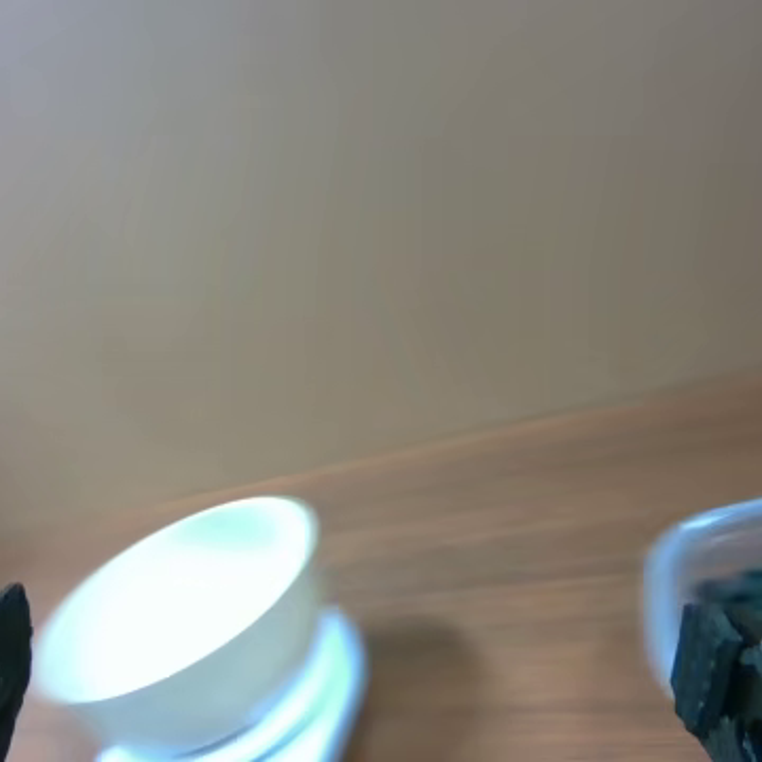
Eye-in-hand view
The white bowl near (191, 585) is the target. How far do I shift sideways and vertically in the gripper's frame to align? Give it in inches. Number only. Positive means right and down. (-4.7, 9.6)
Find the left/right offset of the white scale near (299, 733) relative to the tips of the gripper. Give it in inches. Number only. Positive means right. -1.4
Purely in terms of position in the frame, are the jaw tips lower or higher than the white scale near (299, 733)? Higher
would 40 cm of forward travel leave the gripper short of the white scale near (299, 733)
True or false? False
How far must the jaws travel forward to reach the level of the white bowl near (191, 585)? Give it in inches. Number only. 11.3
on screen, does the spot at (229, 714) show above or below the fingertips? Below
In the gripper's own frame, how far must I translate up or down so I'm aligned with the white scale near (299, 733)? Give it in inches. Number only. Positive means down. 9.5
